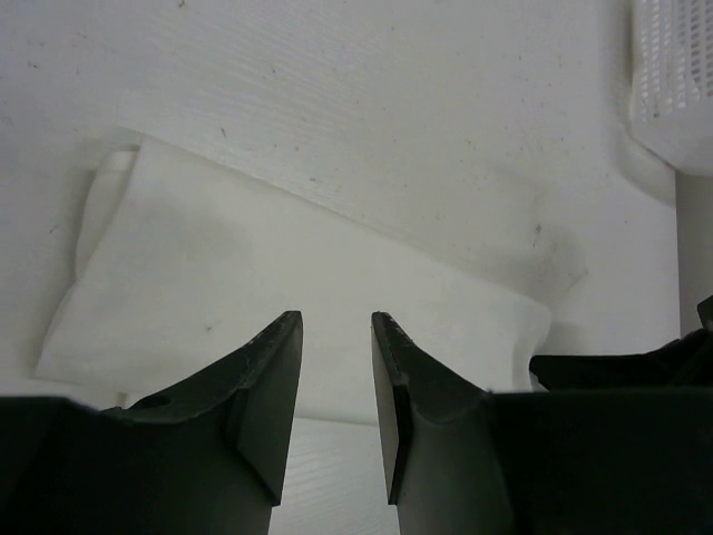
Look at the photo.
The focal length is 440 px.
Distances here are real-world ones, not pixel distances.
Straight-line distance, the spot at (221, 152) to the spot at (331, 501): 21 cm.
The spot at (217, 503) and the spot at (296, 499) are 20 cm apart.
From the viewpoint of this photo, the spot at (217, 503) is 7 cm away.
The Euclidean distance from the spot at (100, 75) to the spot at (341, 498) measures 26 cm.
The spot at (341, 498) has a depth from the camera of 26 cm.
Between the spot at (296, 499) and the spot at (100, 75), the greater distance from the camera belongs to the spot at (296, 499).
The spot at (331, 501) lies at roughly 25 cm from the camera.
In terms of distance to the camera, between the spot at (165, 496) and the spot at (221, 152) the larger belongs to the spot at (221, 152).
